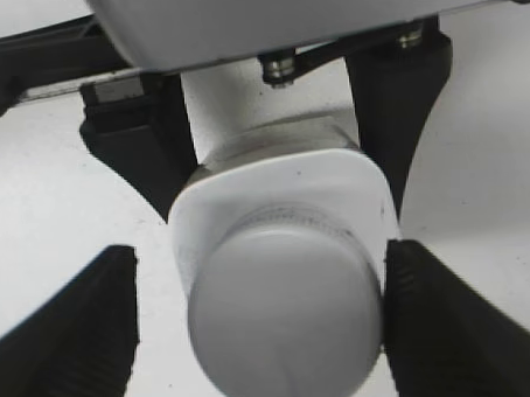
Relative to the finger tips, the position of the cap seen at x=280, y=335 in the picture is lower.
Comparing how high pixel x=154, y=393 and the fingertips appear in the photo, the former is lower.
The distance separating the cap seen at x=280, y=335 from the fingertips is 1.2 cm.
